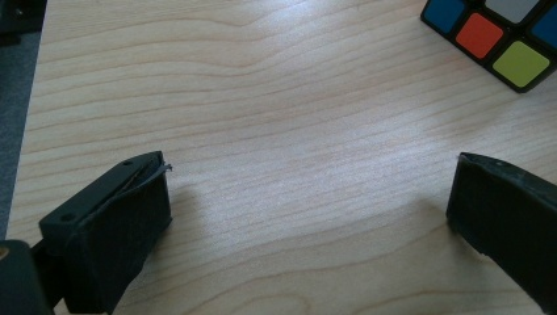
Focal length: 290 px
estimated depth of the cube @ (499, 32) - 109 mm
measured depth of pixel (117, 49) - 129 mm
farther target (pixel (112, 211), pixel (230, 135)) - pixel (230, 135)
range offset pixel (33, 121) behind pixel (473, 169) - 40 mm
direct distance the cube @ (499, 32)–pixel (117, 49) - 160 mm
pixel (347, 105) distance from viewpoint - 115 mm
